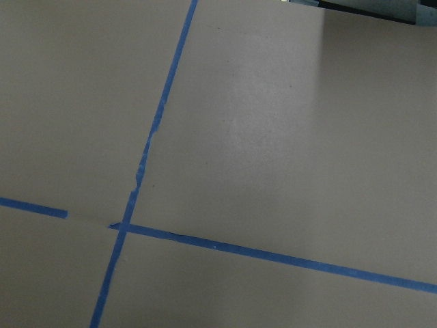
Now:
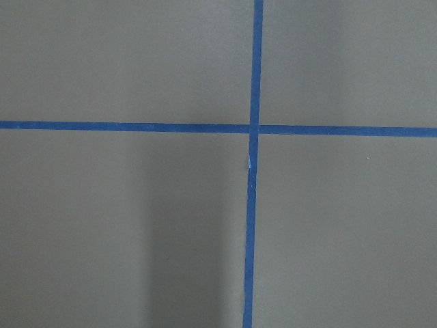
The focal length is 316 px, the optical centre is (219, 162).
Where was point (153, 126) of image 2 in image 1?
[354, 272]
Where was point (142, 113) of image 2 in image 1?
[343, 257]
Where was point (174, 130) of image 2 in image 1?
[375, 280]
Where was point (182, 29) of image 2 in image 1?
[382, 187]
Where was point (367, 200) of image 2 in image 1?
out of view
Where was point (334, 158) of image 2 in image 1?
out of view
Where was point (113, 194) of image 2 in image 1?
out of view
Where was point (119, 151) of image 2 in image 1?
[318, 292]
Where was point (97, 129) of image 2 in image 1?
[298, 265]
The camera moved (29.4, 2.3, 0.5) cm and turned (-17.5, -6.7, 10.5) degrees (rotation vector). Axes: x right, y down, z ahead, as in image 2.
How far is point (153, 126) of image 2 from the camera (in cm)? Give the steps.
Same point in image 1: (354, 272)
Lens distortion: small
Corrected for the turn = (354, 272) rotated by (17.5, 6.7, -10.5) degrees = (402, 145)
Shift in x = 402 - 153 = 249 px
Pixels from centre = 402 - 219 = 183 px
Depth = (focal length × move right - pixels from centre × move ahead) / shift = (316 × 29.4 - 183 × 0.5) / 249 = (9290.4 - 91.5) / 249 = 9198.9 / 249 = 36.9 cm
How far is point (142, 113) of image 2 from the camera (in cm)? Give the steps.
Same point in image 1: (343, 257)
Lens distortion: small
Corrected for the turn = (343, 257) rotated by (17.5, 6.7, -10.5) degrees = (390, 133)
Shift in x = 390 - 142 = 248 px
Pixels from centre = 390 - 219 = 171 px
Depth = (focal length × move right - pixels from centre × move ahead) / shift = (316 × 29.4 - 171 × 0.5) / 248 = (9290.4 - 85.5) / 248 = 9204.9 / 248 = 37.1 cm
